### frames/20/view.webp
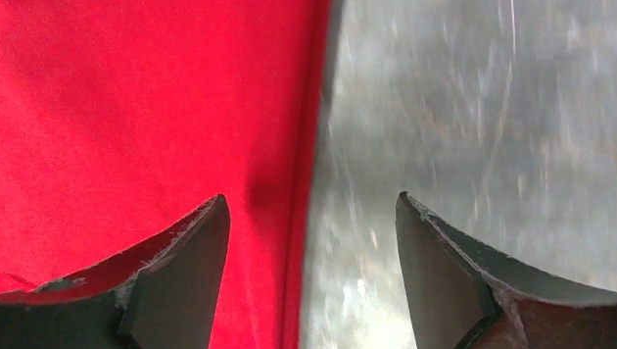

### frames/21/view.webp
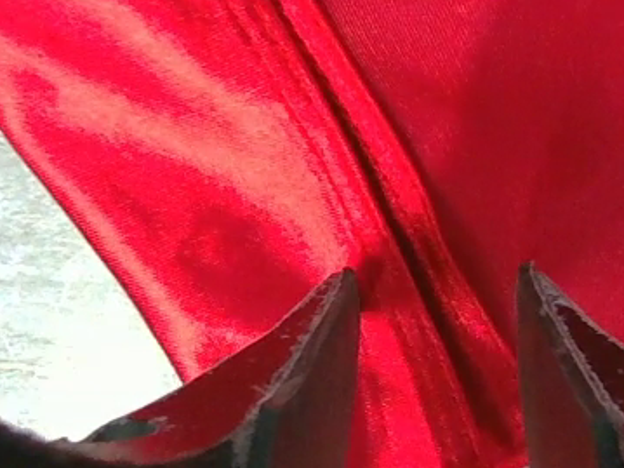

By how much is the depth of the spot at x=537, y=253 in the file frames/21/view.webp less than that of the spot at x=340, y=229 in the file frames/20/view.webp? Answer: 0.025 metres
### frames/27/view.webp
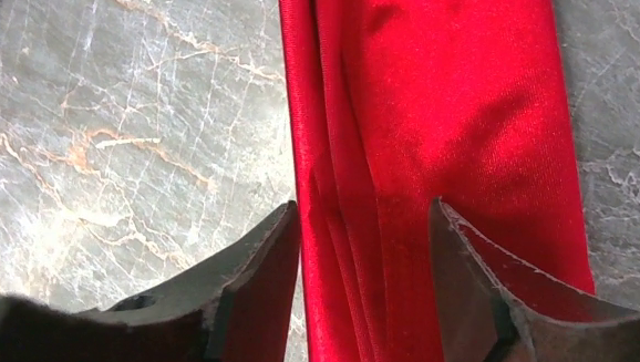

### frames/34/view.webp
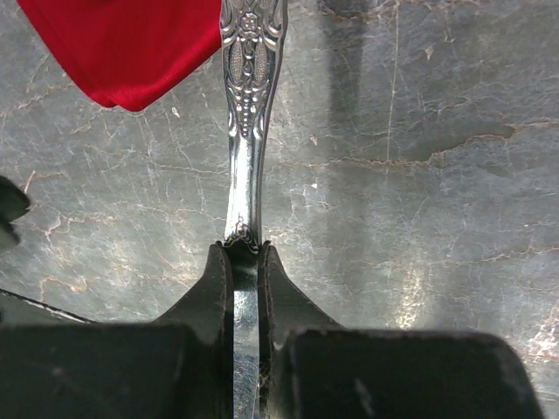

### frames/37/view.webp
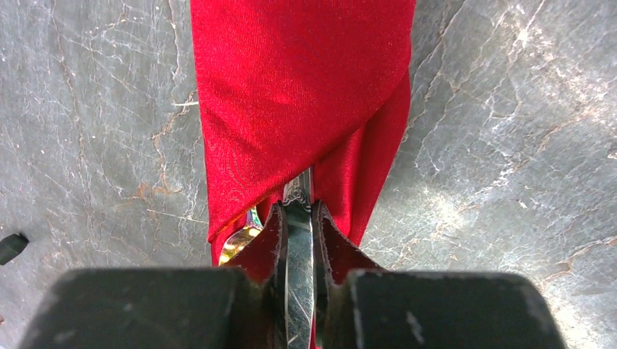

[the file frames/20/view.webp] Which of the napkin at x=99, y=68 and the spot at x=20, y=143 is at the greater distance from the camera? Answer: The spot at x=20, y=143
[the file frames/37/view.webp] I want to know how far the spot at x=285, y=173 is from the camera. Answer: 0.140 metres
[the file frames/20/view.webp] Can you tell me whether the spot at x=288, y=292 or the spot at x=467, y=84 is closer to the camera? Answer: The spot at x=467, y=84
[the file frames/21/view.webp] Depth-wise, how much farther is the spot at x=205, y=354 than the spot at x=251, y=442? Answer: 0.091 metres
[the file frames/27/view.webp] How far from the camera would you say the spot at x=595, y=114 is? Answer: 0.133 metres
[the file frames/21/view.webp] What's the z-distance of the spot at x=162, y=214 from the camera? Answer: 0.156 metres
